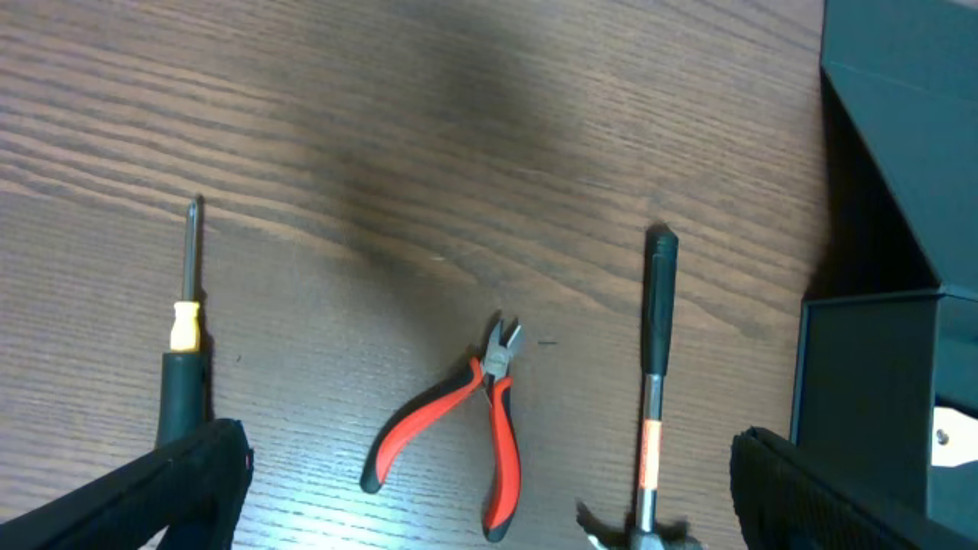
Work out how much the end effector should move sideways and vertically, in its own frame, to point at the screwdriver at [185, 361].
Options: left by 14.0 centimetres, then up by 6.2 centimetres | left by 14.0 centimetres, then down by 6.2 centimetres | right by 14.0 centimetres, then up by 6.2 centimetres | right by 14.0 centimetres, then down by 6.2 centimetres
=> left by 14.0 centimetres, then down by 6.2 centimetres
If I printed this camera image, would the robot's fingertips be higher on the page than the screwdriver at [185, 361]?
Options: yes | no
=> no
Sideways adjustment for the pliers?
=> Left by 0.3 centimetres.
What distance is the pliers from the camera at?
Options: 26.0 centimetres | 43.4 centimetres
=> 26.0 centimetres
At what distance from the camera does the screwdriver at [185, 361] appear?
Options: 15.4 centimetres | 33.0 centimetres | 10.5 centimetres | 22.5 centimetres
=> 22.5 centimetres
